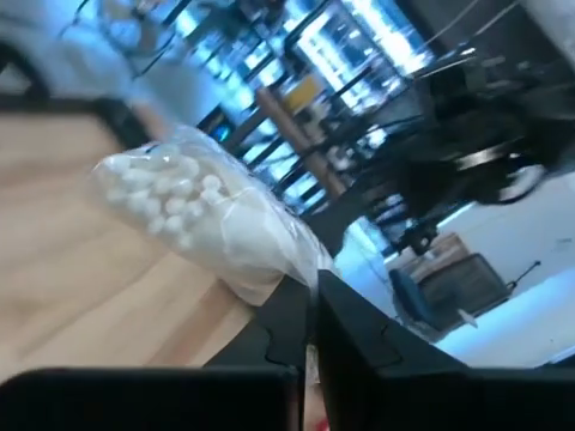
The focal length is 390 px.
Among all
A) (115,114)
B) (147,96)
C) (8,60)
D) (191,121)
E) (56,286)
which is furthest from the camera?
(191,121)

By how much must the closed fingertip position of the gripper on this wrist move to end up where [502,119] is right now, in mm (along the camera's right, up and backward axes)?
(153, 92, -184)

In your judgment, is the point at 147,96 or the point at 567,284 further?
the point at 567,284

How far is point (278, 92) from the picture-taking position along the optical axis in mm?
2019

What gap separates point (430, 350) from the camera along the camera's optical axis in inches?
2.51

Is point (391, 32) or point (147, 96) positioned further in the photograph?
point (391, 32)

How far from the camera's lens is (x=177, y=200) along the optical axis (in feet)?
0.353

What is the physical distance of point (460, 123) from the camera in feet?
1.008

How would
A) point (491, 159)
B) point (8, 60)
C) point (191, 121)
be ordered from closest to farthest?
point (491, 159)
point (8, 60)
point (191, 121)

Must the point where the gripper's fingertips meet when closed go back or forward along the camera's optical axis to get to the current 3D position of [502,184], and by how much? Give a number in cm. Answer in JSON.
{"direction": "forward", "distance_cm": 18.3}

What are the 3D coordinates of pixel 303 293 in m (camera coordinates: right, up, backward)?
(0.004, -0.018, -0.088)

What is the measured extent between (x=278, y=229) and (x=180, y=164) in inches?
1.38

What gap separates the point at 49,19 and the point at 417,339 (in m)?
3.163

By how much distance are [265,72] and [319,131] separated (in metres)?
2.479

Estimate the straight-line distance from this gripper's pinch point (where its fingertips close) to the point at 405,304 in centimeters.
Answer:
308.7

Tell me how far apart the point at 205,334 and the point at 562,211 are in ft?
14.913

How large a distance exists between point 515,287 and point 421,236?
3.077 m

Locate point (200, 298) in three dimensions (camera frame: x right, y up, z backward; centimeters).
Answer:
(-11.7, -11.2, -51.6)

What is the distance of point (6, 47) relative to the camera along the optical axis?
0.463 m

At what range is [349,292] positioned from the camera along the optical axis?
3.50 inches

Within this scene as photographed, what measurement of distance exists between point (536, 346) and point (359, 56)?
343.7cm

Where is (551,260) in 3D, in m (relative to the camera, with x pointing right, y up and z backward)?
(2.690, -0.459, -3.983)

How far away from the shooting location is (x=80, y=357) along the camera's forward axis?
33.5cm

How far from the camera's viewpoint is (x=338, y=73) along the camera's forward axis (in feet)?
13.092

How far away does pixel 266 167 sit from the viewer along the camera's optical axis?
285.5 centimetres

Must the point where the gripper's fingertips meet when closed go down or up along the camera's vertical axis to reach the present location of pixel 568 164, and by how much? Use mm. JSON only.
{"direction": "up", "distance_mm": 54}

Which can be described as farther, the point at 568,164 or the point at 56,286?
the point at 56,286
